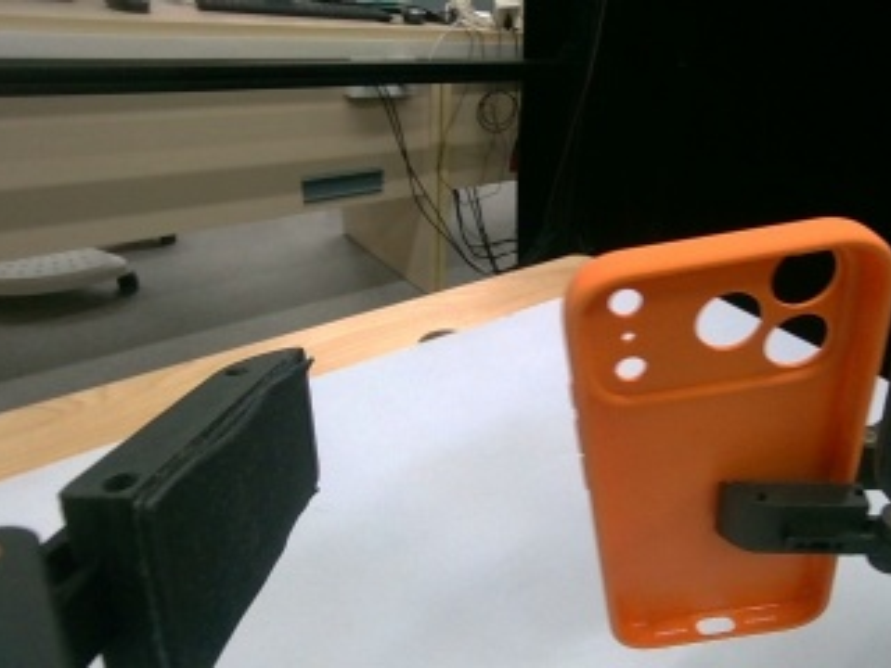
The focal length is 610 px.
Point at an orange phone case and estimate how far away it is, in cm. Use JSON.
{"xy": [711, 404], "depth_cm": 16.1}
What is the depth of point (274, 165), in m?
1.400
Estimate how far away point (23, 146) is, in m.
1.090
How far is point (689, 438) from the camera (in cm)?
16.7
